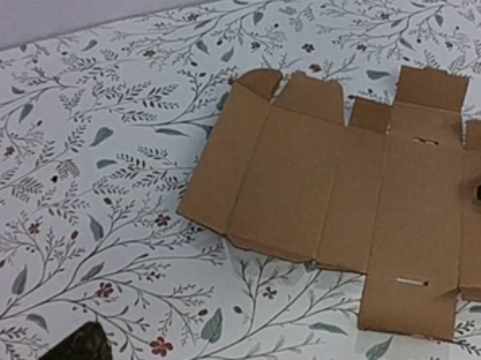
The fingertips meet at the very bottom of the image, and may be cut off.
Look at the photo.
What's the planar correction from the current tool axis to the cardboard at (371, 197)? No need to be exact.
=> Right: 7 centimeters, down: 18 centimeters
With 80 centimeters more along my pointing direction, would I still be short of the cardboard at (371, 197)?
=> No
